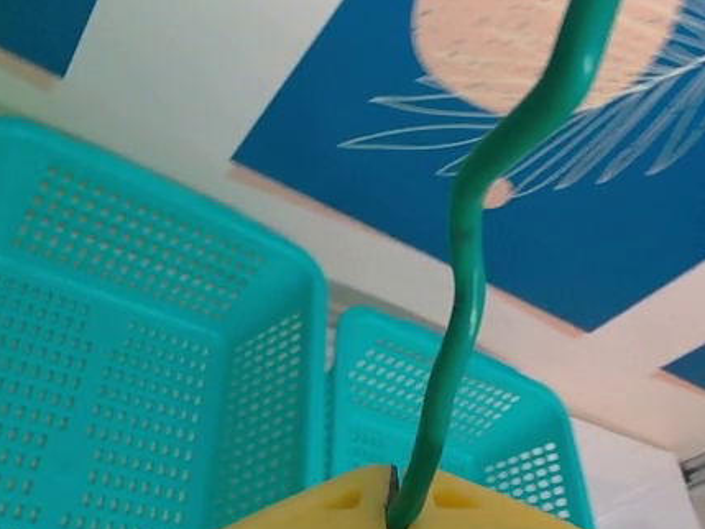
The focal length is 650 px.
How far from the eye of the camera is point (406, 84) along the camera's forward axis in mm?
446

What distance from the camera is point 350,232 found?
0.555 m

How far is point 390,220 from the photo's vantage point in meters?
0.545

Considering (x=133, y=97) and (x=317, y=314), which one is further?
(x=317, y=314)

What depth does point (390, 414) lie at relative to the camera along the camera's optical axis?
0.595 meters

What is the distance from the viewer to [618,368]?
725 millimetres

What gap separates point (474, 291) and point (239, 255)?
1.491 feet

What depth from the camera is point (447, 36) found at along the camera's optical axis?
0.419 metres

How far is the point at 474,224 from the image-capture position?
0.062 metres

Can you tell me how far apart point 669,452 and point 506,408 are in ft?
1.393

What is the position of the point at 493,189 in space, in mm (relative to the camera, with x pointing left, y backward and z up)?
(-114, -517, 60)

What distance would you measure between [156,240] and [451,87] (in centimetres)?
24.4

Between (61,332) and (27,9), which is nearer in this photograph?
(27,9)

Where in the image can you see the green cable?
(464, 294)

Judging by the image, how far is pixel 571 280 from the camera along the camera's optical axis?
1.986 feet

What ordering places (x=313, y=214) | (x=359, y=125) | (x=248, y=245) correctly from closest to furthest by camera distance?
1. (x=359, y=125)
2. (x=248, y=245)
3. (x=313, y=214)

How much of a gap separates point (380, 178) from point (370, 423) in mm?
227

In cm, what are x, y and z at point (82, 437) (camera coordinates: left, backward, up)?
(17.9, -44.1, -11.6)
